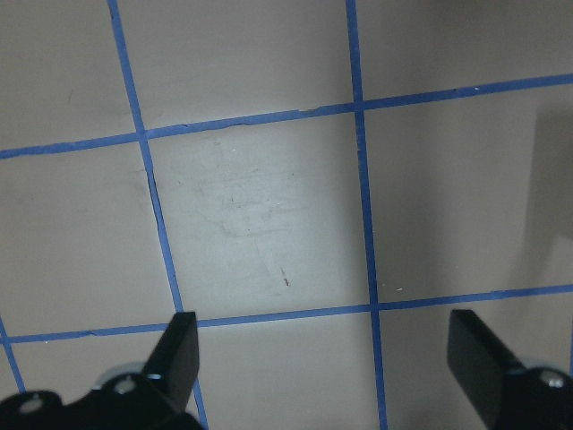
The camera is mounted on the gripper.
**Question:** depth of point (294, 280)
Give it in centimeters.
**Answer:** 50.2 centimeters.

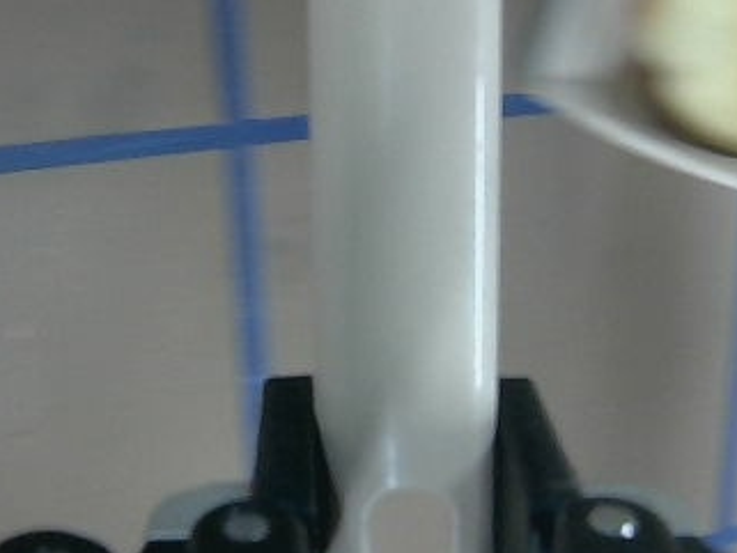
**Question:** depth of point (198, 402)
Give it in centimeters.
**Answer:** 43.2 centimeters.

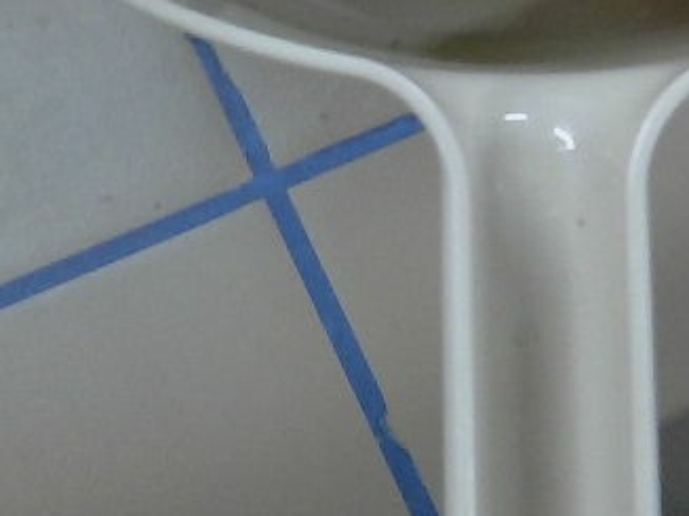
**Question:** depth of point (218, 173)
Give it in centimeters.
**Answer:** 42.0 centimeters.

